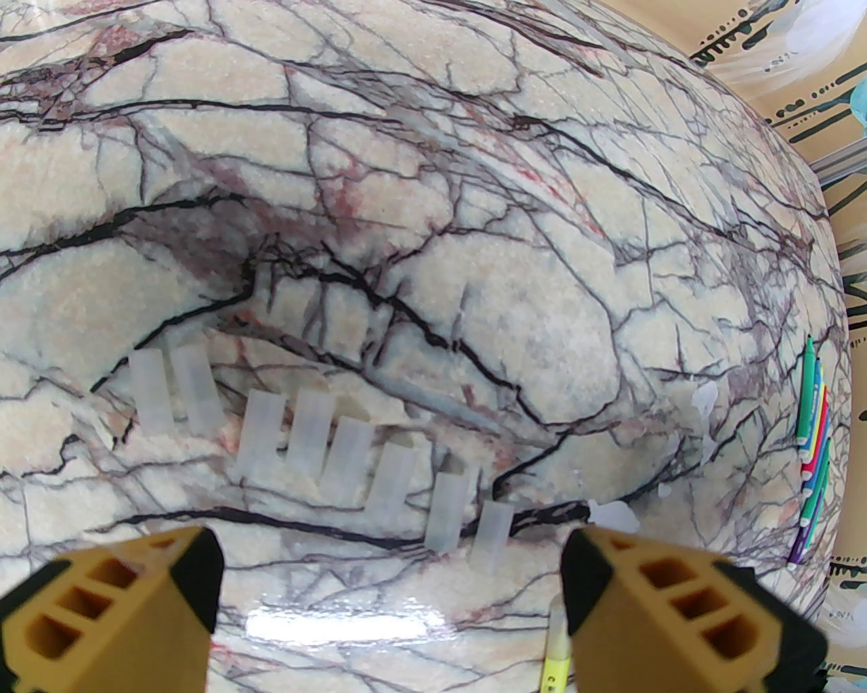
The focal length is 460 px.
depth reading for the pen cap near (558, 645) (cm)	19.3
L/R of the pen cap near (558, 645) w.r.t. gripper	right
Up/down (gripper camera) from the tool axis to the pen cap near (558, 645)	down
